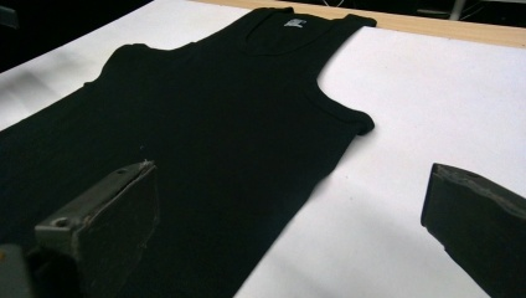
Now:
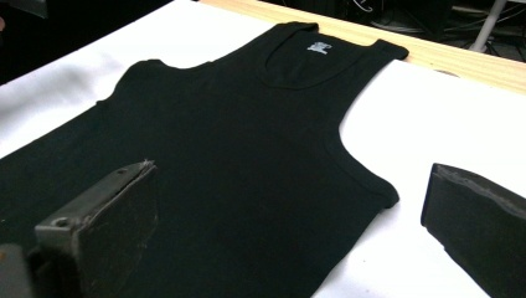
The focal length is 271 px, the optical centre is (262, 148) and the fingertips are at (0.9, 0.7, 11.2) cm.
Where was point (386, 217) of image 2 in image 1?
[363, 141]
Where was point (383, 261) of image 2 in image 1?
[364, 174]
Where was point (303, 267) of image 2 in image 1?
[290, 186]
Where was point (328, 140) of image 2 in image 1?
[307, 89]
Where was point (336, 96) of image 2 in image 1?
[313, 56]
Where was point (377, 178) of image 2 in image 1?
[353, 111]
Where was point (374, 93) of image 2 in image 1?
[347, 52]
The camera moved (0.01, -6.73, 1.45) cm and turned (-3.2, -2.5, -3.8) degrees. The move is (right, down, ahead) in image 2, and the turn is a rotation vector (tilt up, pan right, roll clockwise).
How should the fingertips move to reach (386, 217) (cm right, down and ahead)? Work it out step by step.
Same point in image 1: (363, 141)
Lens distortion: small
With the camera's turn undone = (363, 141) rotated by (3.2, 2.5, 3.8) degrees = (378, 133)
Shift in y = 133 - 217 = -84 px
Pixels from centre = 133 - 148 = -15 px
Depth = (focal length × move down - pixels from centre × move ahead) / shift = (271 × (-6.73) - (-15) × 1.45) / (-84) = (-1823.83 - (-21.75)) / (-84) = -1802.08 / (-84) = 21.5 cm
Right of the camera = (x - centre x) × depth / focal length = (386 - 262) × 21.5 / 271 = 9.8 cm
Down from the camera = (y - centre y) × depth / focal length = (217 - 148) × 21.5 / 271 = 5.5 cm
From the fingertips = (right, down, depth) - fingertips = (9.8, 5.5, 21.5) - (0.9, 0.7, 11.2) = (8.9, 4.8, 10.3) cm
Would closing now pinch that exact spot? no
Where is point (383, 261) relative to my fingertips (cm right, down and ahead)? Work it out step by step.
Same point in image 1: (364, 174)
Lens distortion: small
With the camera's turn undone = (364, 174) rotated by (3.2, 2.5, 3.8) degrees = (376, 166)
Shift in y = 166 - 261 = -95 px
Pixels from centre = 166 - 148 = 18 px
Depth = (focal length × move down - pixels from centre × move ahead) / shift = (271 × (-6.73) - 18 × 1.45) / (-95) = (-1823.83 - 26.1) / (-95) = -1849.93 / (-95) = 19.5 cm
Right of the camera = (x - centre x) × depth / focal length = (383 - 262) × 19.5 / 271 = 8.7 cm
Down from the camera = (y - centre y) × depth / focal length = (261 - 148) × 19.5 / 271 = 8.1 cm
From the fingertips = (right, down, depth) - fingertips = (8.7, 8.1, 19.5) - (0.9, 0.7, 11.2) = (7.8, 7.4, 8.3) cm
Would closing now pinch that exact spot? no
